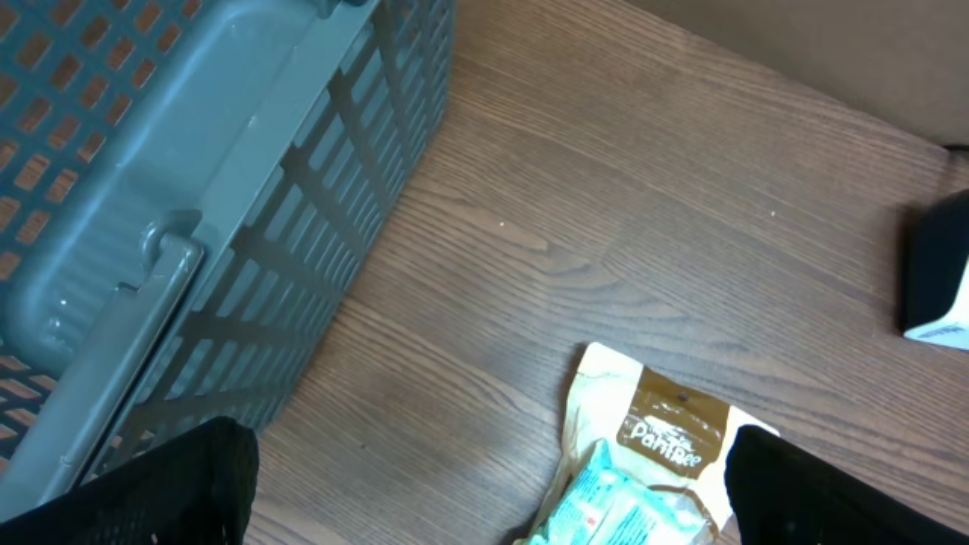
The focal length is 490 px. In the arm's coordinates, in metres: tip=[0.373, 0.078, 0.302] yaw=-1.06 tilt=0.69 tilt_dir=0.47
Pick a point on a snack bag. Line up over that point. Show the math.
Snack bag: at (651, 430)
Spot straight below the gripper: (470, 402)
Offset right in the picture ≈ 0.129 m
Offset up in the picture ≈ -0.017 m
Picture right, in the arm's axes = (cos(yaw), sin(yaw)) = (cos(-1.06), sin(-1.06)) = (0.489, -0.872)
Picture up, in the arm's axes = (-sin(yaw), cos(yaw)) = (0.872, 0.489)
Move = offset right * picture right + offset up * picture up = 0.129 * (0.489, -0.872) + (-0.017) * (0.872, 0.489) = (0.048, -0.121) m
Goal = tip + move = (0.373, 0.078) + (0.048, -0.121) = (0.421, -0.043) m
Length of the move = sqrt(0.048^2 + (-0.121)^2) = 0.130 m
Lined up before the move (within 0.02 m)? 0.130 >= 0.02, so no
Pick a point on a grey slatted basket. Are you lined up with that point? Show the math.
Grey slatted basket: at (220, 121)
Spot straight below the gripper: (470, 402)
Offset right in the picture ≈ -0.219 m
Offset up in the picture ≈ 0.233 m
Picture right, in the arm's axes = (cos(yaw), sin(yaw)) = (cos(-1.06), sin(-1.06)) = (0.489, -0.872)
Picture up, in the arm's axes = (-sin(yaw), cos(yaw)) = (0.872, 0.489)
Move = offset right * picture right + offset up * picture up = -0.219 * (0.489, -0.872) + 0.233 * (0.872, 0.489) = (0.096, 0.305) m
Goal = tip + move = (0.373, 0.078) + (0.096, 0.305) = (0.469, 0.383) m
Length of the move = sqrt(0.096^2 + 0.305^2) = 0.320 m
Lined up (within 0.02 m)? 0.320 >= 0.02, so no
